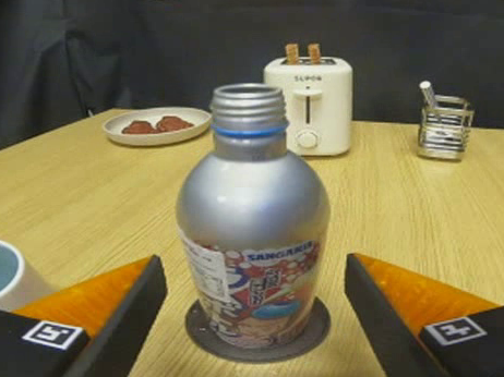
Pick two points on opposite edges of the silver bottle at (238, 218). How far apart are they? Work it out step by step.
Actual size ≈ 5.4 cm
Opposite edges: (177, 218), (328, 218)
Size in the image = 328 - 177 = 151 px
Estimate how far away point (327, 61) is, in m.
0.604
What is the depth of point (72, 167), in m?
0.474
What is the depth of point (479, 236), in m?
0.253
